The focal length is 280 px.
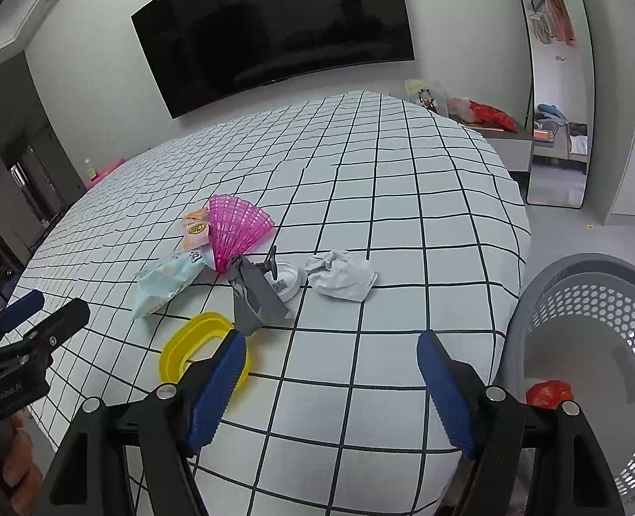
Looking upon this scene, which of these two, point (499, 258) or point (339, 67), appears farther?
point (339, 67)

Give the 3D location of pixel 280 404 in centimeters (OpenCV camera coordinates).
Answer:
(-2.4, 9.3, 16.2)

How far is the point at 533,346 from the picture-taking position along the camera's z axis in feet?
0.89

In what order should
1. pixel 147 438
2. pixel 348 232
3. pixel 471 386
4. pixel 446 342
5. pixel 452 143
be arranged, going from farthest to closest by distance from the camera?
1. pixel 452 143
2. pixel 348 232
3. pixel 446 342
4. pixel 471 386
5. pixel 147 438

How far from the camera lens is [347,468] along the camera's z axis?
0.12 metres

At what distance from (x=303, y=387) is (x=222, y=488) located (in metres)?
0.09

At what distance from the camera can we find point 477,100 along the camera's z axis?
113.6 cm

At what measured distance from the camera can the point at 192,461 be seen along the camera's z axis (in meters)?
0.14

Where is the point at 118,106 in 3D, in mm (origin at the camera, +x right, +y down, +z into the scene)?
(-1428, -1084, 1423)

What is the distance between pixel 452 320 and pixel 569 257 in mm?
168

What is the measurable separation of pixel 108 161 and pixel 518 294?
2.67m

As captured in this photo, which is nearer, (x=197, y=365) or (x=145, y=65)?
(x=197, y=365)

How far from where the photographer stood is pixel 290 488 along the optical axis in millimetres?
121

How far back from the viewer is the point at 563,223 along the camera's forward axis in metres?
1.06

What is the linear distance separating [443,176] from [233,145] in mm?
428

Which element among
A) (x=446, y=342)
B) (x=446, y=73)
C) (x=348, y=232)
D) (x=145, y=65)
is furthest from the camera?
(x=145, y=65)

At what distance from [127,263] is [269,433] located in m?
0.32

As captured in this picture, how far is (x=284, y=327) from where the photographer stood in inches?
8.00

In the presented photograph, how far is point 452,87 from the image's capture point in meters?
1.13

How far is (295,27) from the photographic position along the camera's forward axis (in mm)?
1017

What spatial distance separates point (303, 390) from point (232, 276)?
0.317 feet

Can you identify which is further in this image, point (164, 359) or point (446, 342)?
point (164, 359)

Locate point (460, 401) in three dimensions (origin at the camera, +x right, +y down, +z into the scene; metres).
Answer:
(0.042, 0.042, 0.067)
